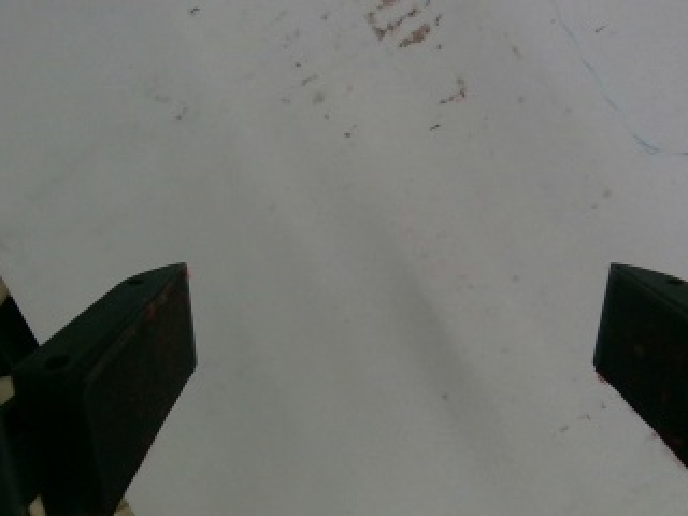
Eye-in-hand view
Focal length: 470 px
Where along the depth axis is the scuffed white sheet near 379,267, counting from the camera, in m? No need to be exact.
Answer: 0.22 m
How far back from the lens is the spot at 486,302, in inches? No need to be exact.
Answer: 9 in
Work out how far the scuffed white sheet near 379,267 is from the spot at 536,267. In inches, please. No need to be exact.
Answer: 3 in
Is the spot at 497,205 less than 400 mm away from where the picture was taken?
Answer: yes
